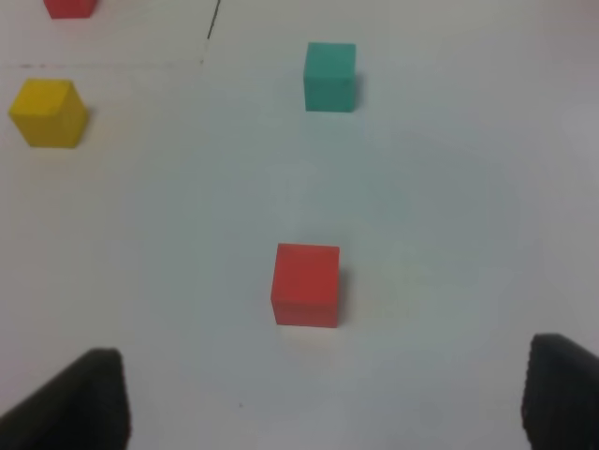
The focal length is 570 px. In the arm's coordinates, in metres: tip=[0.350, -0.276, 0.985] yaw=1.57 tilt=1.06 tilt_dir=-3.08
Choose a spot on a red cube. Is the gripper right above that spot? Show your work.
Red cube: at (306, 283)
Going straight down, the gripper lands: below the picture
Offset right in the picture ≈ -0.011 m
Offset up in the picture ≈ 0.138 m
Picture right, in the arm's axes = (cos(yaw), sin(yaw)) = (cos(1.57), sin(1.57)) = (0.001, 1.000)
Picture up, in the arm's axes = (-sin(yaw), cos(yaw)) = (-1.000, 0.001)
Move = offset right × picture right + offset up × picture up = -0.011 × (0.001, 1.000) + 0.138 × (-1.000, 0.001) = (-0.138, -0.011) m
Goal = tip + move = (0.350, -0.276) + (-0.138, -0.011) = (0.212, -0.287) m
Distance to move = √((-0.138)² + (-0.011)²) = 0.138 m
Lined up (within 0.02 m)? 0.138 ≥ 0.02, so no
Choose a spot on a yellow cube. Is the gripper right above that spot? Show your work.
Yellow cube: at (46, 112)
Going straight down, the gripper lands: below the picture
Offset right in the picture ≈ -0.209 m
Offset up in the picture ≈ 0.297 m
Picture right, in the arm's axes = (cos(yaw), sin(yaw)) = (cos(1.57), sin(1.57)) = (0.001, 1.000)
Picture up, in the arm's axes = (-sin(yaw), cos(yaw)) = (-1.000, 0.001)
Move = offset right × picture right + offset up × picture up = -0.209 × (0.001, 1.000) + 0.297 × (-1.000, 0.001) = (-0.297, -0.209) m
Goal = tip + move = (0.350, -0.276) + (-0.297, -0.209) = (0.053, -0.485) m
Distance to move = √((-0.297)² + (-0.209)²) = 0.363 m
Lined up (within 0.02 m)? 0.363 ≥ 0.02, so no
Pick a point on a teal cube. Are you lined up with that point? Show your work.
Teal cube: at (330, 77)
Going straight down, the gripper lands: below the picture
Offset right in the picture ≈ 0.013 m
Offset up in the picture ≈ 0.324 m
Picture right, in the arm's axes = (cos(yaw), sin(yaw)) = (cos(1.57), sin(1.57)) = (0.001, 1.000)
Picture up, in the arm's axes = (-sin(yaw), cos(yaw)) = (-1.000, 0.001)
Move = offset right × picture right + offset up × picture up = 0.013 × (0.001, 1.000) + 0.324 × (-1.000, 0.001) = (-0.324, 0.013) m
Goal = tip + move = (0.350, -0.276) + (-0.324, 0.013) = (0.026, -0.263) m
Distance to move = √((-0.324)² + 0.013²) = 0.324 m
Lined up (within 0.02 m)? 0.324 ≥ 0.02, so no
